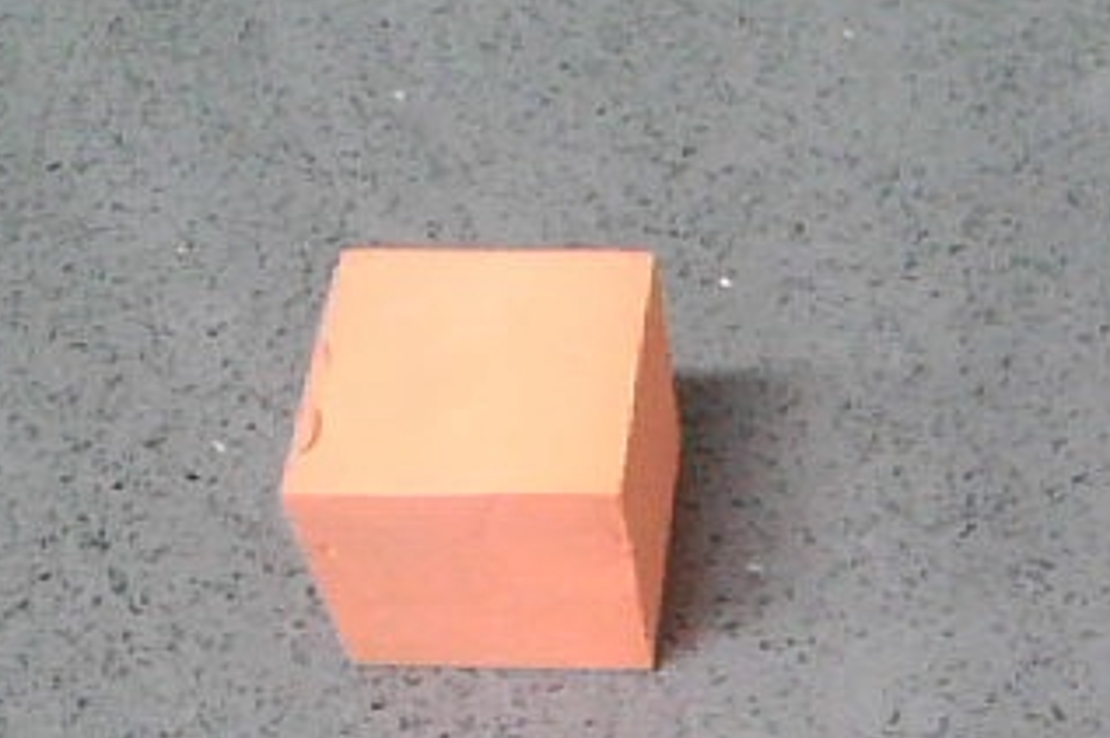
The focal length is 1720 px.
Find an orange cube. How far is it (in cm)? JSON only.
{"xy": [481, 473], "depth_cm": 30.1}
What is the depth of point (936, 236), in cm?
41.3
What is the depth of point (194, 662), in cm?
35.2
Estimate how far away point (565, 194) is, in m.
0.426
